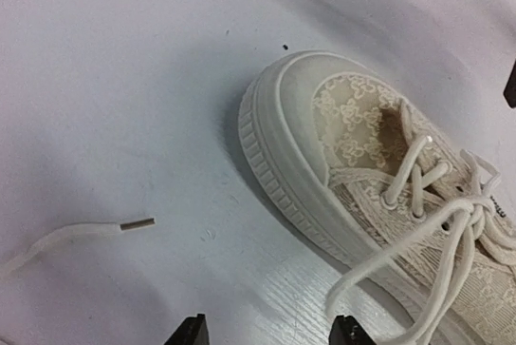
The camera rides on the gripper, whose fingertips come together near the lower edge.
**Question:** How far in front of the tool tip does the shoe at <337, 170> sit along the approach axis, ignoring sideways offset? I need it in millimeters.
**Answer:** Approximately 65 millimeters

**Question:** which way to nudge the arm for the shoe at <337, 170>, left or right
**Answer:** Right

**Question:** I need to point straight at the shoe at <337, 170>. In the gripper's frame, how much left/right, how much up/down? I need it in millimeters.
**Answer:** 28 millimeters to the right, 24 millimeters up

